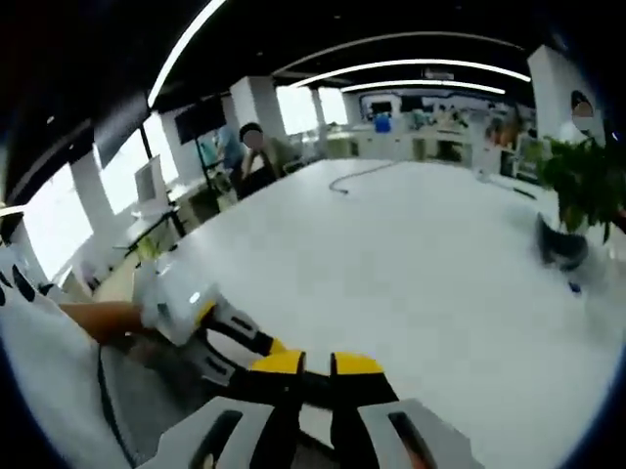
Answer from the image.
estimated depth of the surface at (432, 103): 311.9 cm.
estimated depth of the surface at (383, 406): 5.4 cm.
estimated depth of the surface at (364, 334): 26.2 cm.
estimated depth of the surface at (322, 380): 21.0 cm.
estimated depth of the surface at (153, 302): 12.4 cm.
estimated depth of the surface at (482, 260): 30.8 cm.
